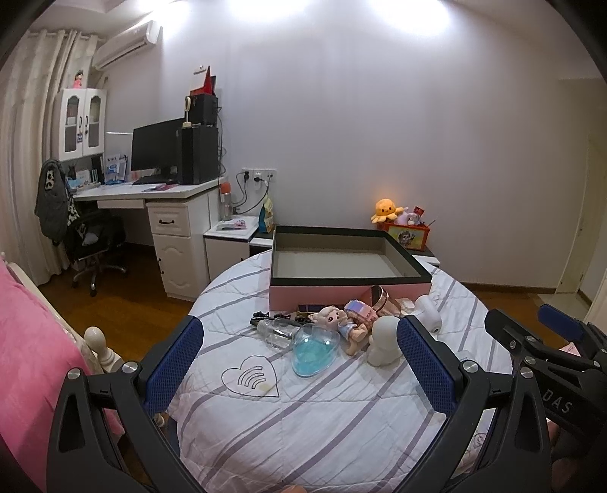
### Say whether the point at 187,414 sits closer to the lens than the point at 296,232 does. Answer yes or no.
Yes.

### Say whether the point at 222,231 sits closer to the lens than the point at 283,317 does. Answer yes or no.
No.

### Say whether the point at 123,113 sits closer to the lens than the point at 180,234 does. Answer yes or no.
No.

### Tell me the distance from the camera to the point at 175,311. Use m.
The point at 175,311 sits about 1.32 m away.

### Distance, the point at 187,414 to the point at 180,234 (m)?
Straight line: 1.20 m.

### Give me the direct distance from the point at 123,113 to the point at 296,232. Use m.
Best guess: 2.21 m.

